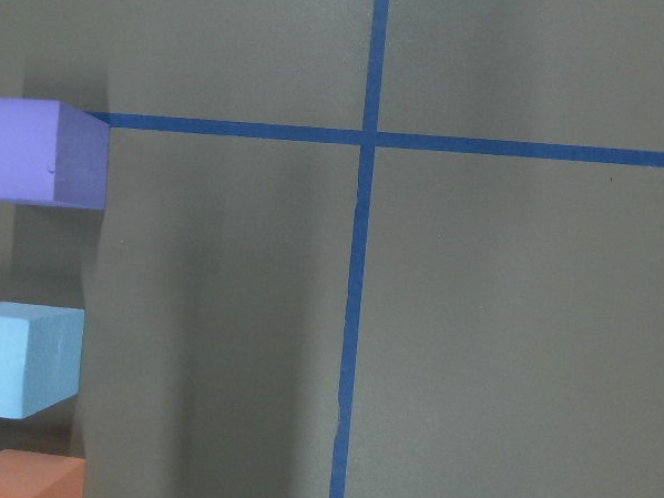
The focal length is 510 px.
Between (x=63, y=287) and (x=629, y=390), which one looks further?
(x=63, y=287)

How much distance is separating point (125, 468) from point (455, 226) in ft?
0.939

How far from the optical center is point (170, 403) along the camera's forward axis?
36.0cm

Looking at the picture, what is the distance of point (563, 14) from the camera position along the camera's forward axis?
347mm

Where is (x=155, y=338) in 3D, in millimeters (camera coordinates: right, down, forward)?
(-124, 63, 362)

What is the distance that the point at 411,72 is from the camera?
35.3 centimetres

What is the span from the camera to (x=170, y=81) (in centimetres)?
36.3

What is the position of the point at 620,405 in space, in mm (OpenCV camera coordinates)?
(195, 106, 341)

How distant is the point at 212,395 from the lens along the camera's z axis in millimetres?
358

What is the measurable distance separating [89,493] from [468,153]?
1.171 feet

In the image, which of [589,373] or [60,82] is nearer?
[589,373]

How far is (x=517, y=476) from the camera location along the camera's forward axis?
34.5 centimetres

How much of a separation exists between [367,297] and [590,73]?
0.215 m

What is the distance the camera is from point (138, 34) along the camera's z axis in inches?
14.38

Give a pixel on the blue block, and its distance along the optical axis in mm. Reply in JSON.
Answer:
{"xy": [28, 358], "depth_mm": 309}

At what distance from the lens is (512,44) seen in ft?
1.145

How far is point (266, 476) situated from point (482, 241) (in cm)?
22.1

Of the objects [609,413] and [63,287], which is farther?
[63,287]
